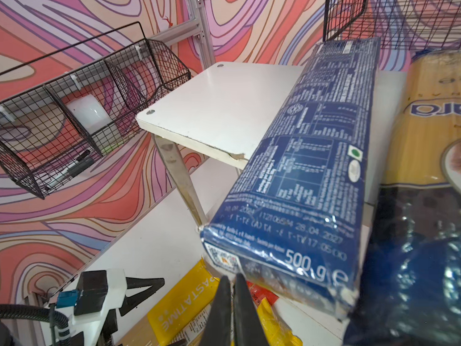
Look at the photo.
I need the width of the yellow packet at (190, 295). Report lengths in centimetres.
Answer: 7.6
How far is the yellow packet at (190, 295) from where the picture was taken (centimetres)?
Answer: 42.1
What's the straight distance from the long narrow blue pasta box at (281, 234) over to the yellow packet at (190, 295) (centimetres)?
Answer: 40.7
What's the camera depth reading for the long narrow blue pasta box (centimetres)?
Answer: 9.2
